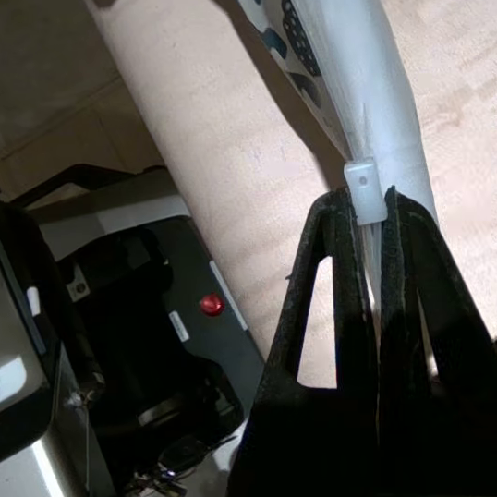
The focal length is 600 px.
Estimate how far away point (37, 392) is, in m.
0.36
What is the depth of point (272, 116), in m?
0.26
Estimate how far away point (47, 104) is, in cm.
122.1
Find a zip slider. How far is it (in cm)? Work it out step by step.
Pixel: (364, 190)
Endpoints: (357, 162), (373, 223)
Span in pixels = sqrt((373 - 357)**2 + (223 - 162)**2) = 63 px
Real span ~ 1.3 cm
Depth = focal length * real span / span in pixels = 600 * 1.3 / 63 = 12.4 cm
